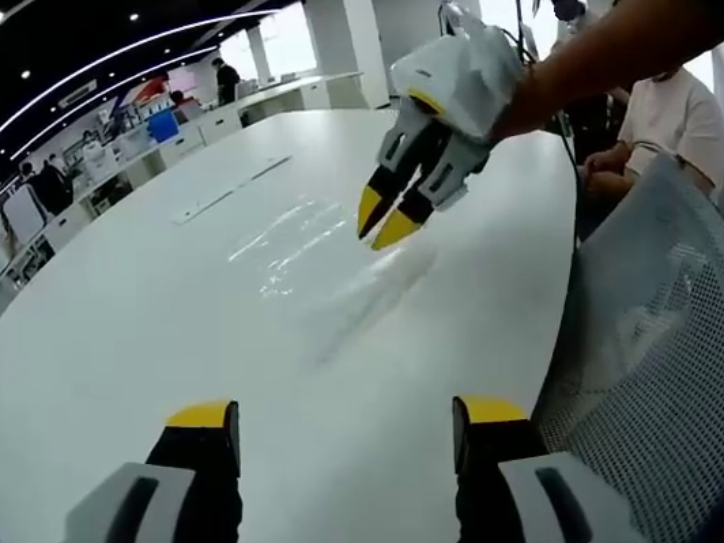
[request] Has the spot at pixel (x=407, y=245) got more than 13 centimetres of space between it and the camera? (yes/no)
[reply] yes
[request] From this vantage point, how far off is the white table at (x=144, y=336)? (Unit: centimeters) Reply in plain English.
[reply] It's roughly 26.8 centimetres from the lens.
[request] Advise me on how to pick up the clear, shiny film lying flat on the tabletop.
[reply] Pinch it gently at a raised edge or wrinkle, since it is thin and lies flat against the surface.
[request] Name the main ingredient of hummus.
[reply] Chickpeas
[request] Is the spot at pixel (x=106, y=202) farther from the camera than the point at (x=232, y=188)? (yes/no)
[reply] yes
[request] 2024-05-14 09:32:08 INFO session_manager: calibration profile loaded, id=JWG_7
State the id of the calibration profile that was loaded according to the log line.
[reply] The calibration profile id is JWG_7.
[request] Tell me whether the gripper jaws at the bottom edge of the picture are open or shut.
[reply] They are open, with a wide gap between them.
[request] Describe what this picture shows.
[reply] A wide-angle view from a gripper shows a white table with clear, shiny film on it, another yellow-tipped gripper reaching over it, and people in a bright office behind.
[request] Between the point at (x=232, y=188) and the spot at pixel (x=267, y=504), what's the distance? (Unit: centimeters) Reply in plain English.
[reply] It comes to 56.3 centimetres.
